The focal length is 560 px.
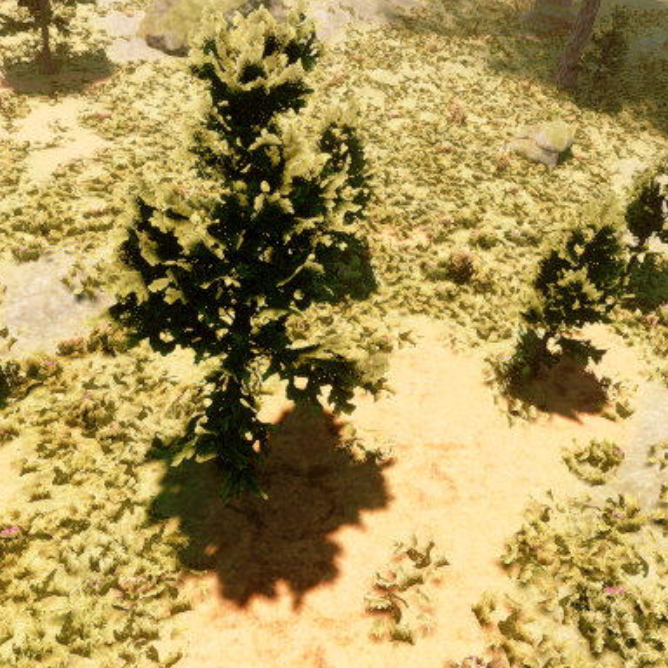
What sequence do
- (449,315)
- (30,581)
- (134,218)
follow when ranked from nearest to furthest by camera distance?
(134,218), (30,581), (449,315)

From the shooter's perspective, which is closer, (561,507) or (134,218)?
(134,218)

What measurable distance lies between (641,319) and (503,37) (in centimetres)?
1883

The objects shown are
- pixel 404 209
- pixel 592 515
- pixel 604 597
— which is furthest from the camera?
pixel 404 209

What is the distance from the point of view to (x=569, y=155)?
652 inches

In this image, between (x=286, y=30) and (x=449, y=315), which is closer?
(x=286, y=30)

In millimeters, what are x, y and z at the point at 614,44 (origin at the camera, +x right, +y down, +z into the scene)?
(10955, -11310, 19280)

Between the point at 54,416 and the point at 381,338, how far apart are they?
541cm

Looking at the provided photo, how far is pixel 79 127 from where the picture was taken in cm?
1749

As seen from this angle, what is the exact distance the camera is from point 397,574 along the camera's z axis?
7.32 m

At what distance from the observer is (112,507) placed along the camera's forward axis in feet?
26.7

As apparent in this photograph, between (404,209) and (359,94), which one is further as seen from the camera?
(359,94)

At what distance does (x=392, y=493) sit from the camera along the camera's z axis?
8.35 meters

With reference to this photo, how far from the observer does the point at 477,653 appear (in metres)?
6.64

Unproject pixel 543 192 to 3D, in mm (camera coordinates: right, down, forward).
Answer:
(6022, -4076, 14896)

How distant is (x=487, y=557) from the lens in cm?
755

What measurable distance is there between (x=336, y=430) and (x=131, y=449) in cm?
304

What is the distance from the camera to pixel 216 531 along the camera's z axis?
7944mm

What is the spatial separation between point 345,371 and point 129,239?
9.43 feet

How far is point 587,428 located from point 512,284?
4040 millimetres

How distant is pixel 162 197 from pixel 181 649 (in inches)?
193

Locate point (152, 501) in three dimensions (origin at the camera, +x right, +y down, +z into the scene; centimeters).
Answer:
(-238, 220, 831)

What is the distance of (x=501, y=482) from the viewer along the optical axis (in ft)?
27.9
